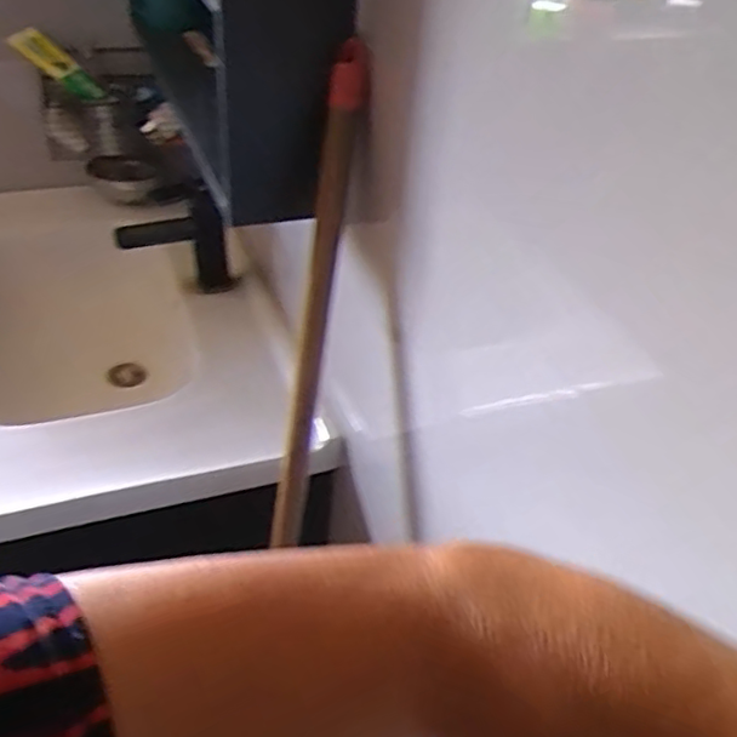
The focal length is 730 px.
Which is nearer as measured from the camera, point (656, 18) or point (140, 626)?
point (140, 626)

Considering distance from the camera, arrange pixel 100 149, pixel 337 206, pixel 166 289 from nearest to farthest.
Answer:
pixel 337 206 < pixel 166 289 < pixel 100 149

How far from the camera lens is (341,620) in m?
0.194

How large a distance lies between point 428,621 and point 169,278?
994mm

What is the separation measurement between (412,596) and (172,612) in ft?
0.207

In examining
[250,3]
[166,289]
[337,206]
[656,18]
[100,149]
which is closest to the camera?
[337,206]

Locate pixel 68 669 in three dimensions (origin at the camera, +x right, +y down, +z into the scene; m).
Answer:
(-0.070, 0.071, 0.172)

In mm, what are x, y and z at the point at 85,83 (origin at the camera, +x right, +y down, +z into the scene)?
(-430, -434, 1114)

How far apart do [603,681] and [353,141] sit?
0.535 m

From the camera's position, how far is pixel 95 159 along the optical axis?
4.115 feet

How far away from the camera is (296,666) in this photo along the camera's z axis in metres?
0.190

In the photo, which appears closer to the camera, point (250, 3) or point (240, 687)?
point (240, 687)

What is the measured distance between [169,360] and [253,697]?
1023 millimetres

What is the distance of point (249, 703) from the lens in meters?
0.187

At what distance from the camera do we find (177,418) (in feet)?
3.029

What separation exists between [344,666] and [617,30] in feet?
5.591

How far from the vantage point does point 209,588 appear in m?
0.196

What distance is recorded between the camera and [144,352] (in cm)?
115.8

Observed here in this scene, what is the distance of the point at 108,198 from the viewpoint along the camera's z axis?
1.309 meters

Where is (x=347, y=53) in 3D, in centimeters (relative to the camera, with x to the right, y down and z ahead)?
(-1.8, -26.0, 60.4)

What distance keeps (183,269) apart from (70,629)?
97.8 cm

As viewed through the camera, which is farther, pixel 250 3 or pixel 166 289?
pixel 166 289

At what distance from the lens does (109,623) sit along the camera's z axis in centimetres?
18.8
